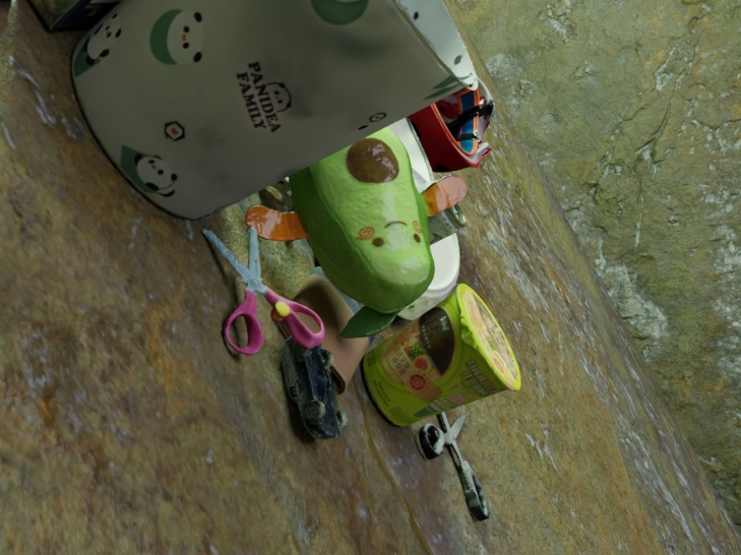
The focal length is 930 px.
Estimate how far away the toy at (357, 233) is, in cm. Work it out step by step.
Opposite edges: (334, 285), (460, 178)
Actual size ≈ 15.1 cm
Apparent size = √((460 - 334)² + (285 - 178)²) = 165 px
Depth = focal length · actual size / apparent size = 930 · 15.1 / 165 = 85.1 cm
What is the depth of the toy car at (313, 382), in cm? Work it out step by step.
Opposite edges: (290, 337), (320, 440)
Actual size ≈ 8.6 cm
Apparent size = √((320 - 290)² + (440 - 337)²) = 107 px
Depth = focal length · actual size / apparent size = 930 · 8.6 / 107 = 74.7 cm
